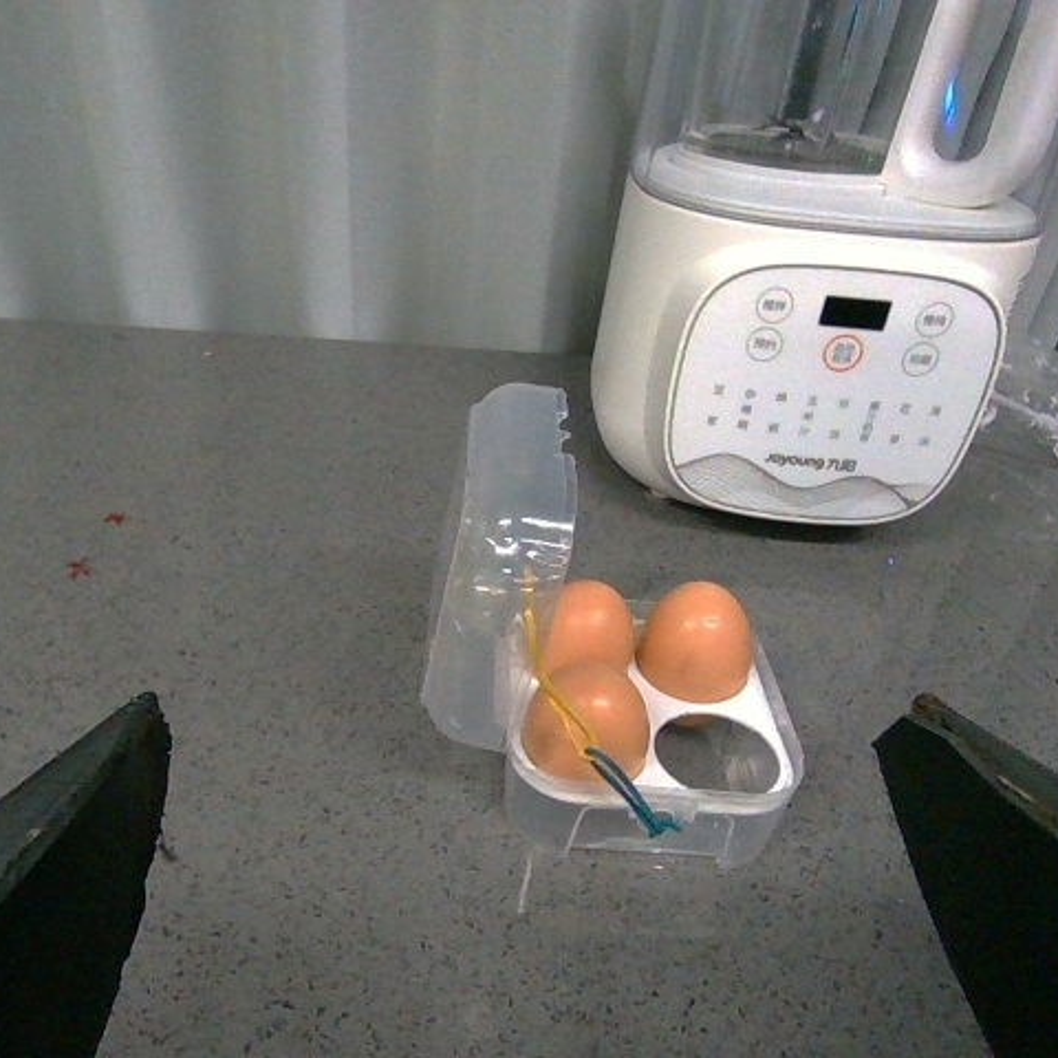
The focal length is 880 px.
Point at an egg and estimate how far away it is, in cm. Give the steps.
Location: (695, 651)
Edges: (683, 698), (715, 585)
Apparent span = √((715 − 683)² + (698 − 585)²) = 117 px
True span ≈ 4.5 cm
Depth = focal length × true span / apparent span = 880 × 4.5 / 117 = 33.8 cm
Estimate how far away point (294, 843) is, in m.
0.295
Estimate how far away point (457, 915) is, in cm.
27.6
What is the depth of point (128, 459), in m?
0.526
